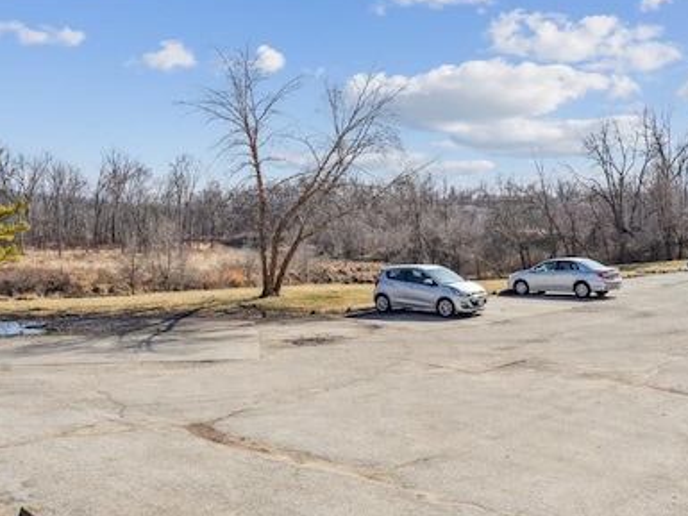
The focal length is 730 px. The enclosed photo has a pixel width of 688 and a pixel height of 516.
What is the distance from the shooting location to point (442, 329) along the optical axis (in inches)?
781

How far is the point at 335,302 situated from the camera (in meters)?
25.8

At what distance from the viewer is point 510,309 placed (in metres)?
24.0

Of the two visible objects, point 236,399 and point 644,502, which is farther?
point 236,399

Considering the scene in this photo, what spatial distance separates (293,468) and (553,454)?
2.91 m

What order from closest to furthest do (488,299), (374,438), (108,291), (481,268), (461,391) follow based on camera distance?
(374,438), (461,391), (488,299), (108,291), (481,268)

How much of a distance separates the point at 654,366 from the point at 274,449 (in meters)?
8.24

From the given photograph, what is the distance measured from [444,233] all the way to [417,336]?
137 feet

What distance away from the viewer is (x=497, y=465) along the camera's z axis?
7.79 metres

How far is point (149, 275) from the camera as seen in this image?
1628 inches

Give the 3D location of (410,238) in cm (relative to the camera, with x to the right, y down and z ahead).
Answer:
(549, -162, 5970)

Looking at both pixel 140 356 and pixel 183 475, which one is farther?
pixel 140 356

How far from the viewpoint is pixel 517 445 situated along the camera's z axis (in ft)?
28.1

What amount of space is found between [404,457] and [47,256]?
2427 inches

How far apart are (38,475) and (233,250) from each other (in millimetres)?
58187

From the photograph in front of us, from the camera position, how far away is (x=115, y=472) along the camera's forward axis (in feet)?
25.8

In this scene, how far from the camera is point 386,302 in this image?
79.2 ft

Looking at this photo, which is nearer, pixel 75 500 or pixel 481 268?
pixel 75 500

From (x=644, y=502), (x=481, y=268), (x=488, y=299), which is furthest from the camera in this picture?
(x=481, y=268)

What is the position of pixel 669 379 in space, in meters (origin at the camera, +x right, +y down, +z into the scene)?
(5.63, 2.10, 12.32)

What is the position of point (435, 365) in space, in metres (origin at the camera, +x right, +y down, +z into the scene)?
(1.81, 2.12, 14.35)

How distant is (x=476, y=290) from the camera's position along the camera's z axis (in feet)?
74.2

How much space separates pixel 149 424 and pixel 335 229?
1930cm
